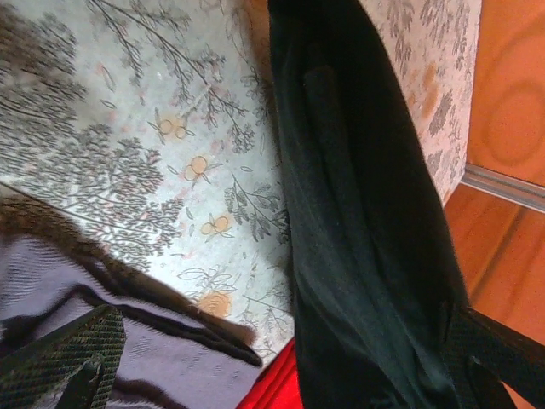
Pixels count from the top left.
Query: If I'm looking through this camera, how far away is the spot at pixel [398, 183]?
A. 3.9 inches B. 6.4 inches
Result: A
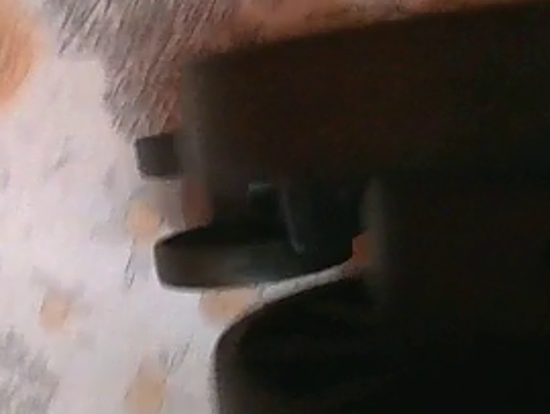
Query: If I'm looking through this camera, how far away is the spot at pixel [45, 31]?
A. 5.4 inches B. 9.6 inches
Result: B
